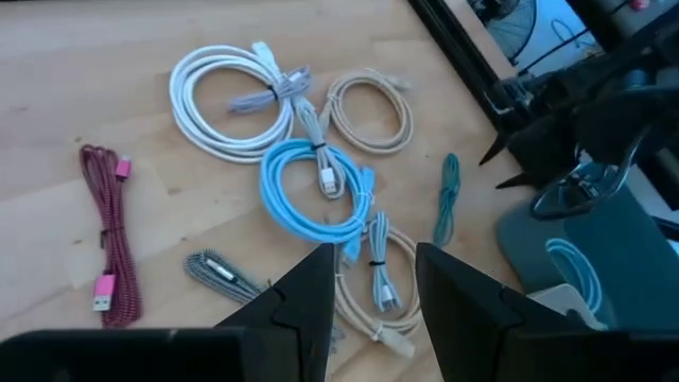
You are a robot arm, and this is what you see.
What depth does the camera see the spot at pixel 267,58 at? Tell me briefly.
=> The camera is 43.8 cm from the spot at pixel 267,58.
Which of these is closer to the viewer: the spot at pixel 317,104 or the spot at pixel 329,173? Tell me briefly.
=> the spot at pixel 329,173
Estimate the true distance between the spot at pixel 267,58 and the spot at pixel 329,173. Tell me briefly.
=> It's about 17.1 cm.
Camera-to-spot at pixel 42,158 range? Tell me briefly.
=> About 30.8 cm from the camera.
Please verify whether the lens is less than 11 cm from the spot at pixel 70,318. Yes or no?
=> no
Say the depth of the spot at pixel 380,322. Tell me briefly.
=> Depth: 36.6 cm.
